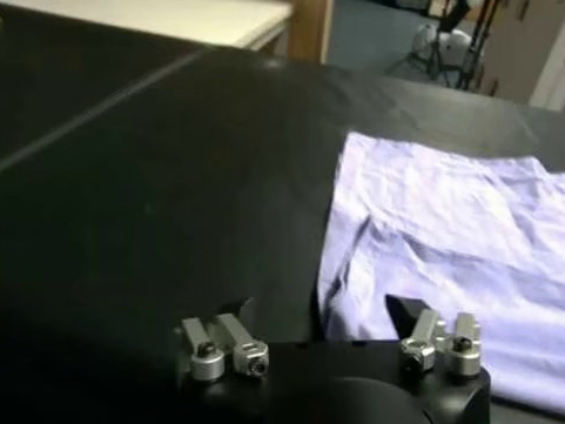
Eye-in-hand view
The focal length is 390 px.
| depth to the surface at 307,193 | 362 mm. |
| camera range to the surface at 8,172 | 354 mm. |
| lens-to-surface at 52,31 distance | 667 mm. |
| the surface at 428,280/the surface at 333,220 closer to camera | The surface at 428,280. |
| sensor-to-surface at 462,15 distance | 3352 mm. |
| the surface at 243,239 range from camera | 307 mm. |
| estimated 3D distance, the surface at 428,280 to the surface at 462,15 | 3873 mm. |
